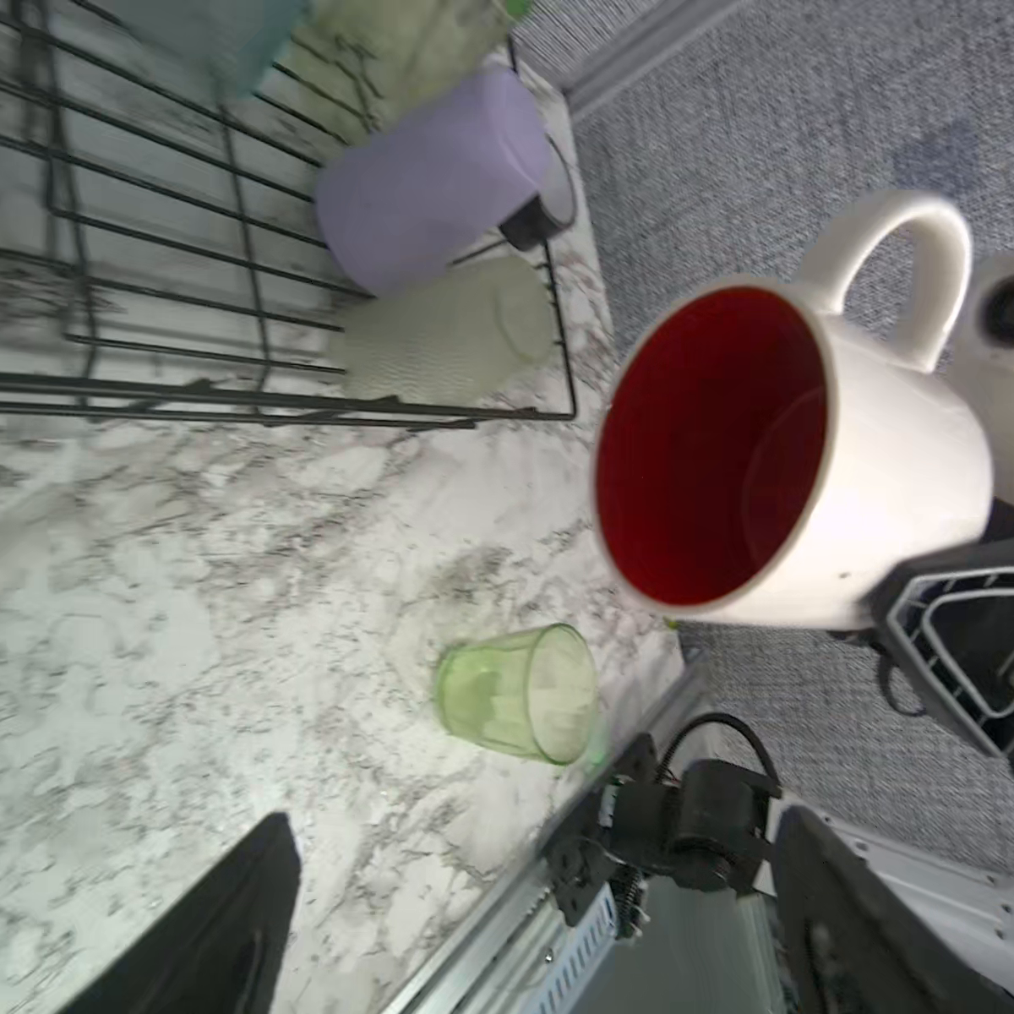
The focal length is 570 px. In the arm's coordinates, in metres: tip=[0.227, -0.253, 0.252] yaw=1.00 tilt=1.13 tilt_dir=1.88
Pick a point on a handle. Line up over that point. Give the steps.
Handle: at (892, 209)
Going straight down, the gripper lands at: (57, 761)
Gap right in the picture ≈ 0.051 m
Gap up in the picture ≈ 0.123 m
Picture right, in the arm's axes = (cos(yaw), sin(yaw)) = (cos(1.00), sin(1.00)) = (0.540, 0.841)
Picture up, in the arm's axes = (-sin(yaw), cos(yaw)) = (-0.841, 0.540)
Move = gap right * picture right + gap up * picture up = 0.051 * (0.540, 0.841) + 0.123 * (-0.841, 0.540) = (-0.076, 0.109) m
Target = tip + move = (0.227, -0.253) + (-0.076, 0.109) = (0.151, -0.144) m
Distance to move = sqrt((-0.076)^2 + 0.109^2) = 0.133 m
Lined up to begin with (within 0.02 m)? 0.133 >= 0.02, so no
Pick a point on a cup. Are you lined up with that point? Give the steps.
Cup: at (515, 688)
Going straight down, the gripper lands at: (57, 761)
Gap right in the picture ≈ 0.193 m
Gap up in the picture ≈ 0.029 m
Picture right, in the arm's axes = (cos(yaw), sin(yaw)) = (cos(1.00), sin(1.00)) = (0.540, 0.841)
Picture up, in the arm's axes = (-sin(yaw), cos(yaw)) = (-0.841, 0.540)
Move = gap right * picture right + gap up * picture up = 0.193 * (0.540, 0.841) + 0.029 * (-0.841, 0.540) = (0.080, 0.178) m
Target = tip + move = (0.227, -0.253) + (0.080, 0.178) = (0.307, -0.075) m
Distance to move = sqrt(0.080^2 + 0.178^2) = 0.195 m
Lined up (within 0.02 m)? 0.195 >= 0.02, so no
